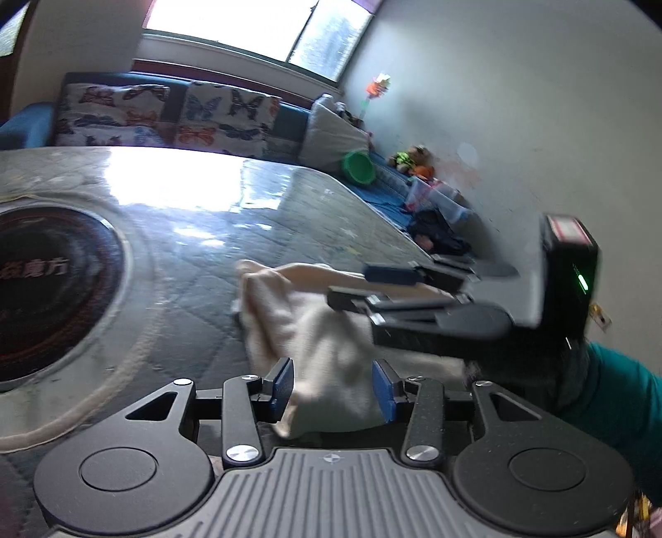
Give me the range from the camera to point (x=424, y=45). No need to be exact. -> 2.0m.
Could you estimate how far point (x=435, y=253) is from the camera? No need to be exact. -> 1.6m.
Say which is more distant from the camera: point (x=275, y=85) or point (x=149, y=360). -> Point (x=275, y=85).
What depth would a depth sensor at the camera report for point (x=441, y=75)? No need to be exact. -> 1.9m.
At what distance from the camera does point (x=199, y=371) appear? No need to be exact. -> 0.2m.
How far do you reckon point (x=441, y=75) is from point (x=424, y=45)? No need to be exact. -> 0.4m.
